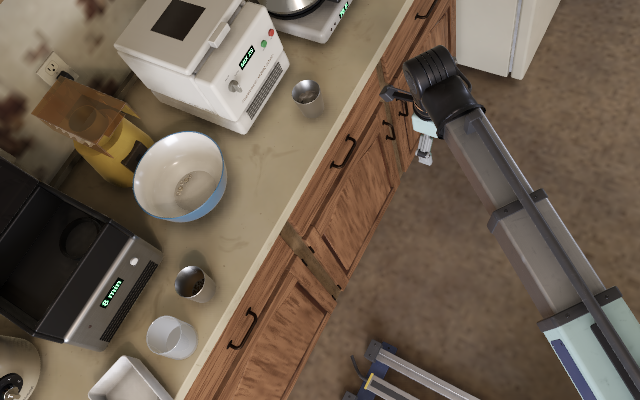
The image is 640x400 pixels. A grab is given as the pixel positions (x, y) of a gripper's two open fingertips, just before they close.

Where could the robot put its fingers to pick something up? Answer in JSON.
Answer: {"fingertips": [[198, 305], [215, 277]]}

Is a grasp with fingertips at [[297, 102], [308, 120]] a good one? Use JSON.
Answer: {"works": true}

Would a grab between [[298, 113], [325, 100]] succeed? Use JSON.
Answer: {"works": true}

